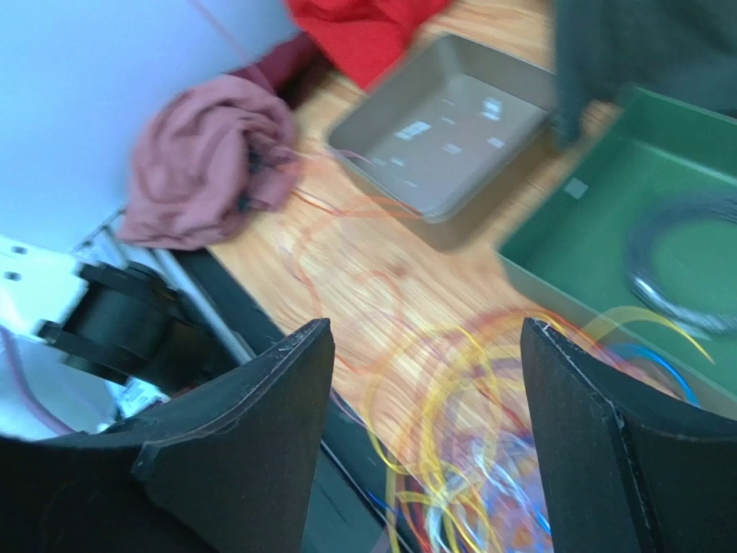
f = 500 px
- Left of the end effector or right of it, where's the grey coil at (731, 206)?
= right
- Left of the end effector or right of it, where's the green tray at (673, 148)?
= right
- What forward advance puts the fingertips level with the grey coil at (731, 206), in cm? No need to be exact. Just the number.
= 20
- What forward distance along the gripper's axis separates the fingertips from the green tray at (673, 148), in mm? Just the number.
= 269
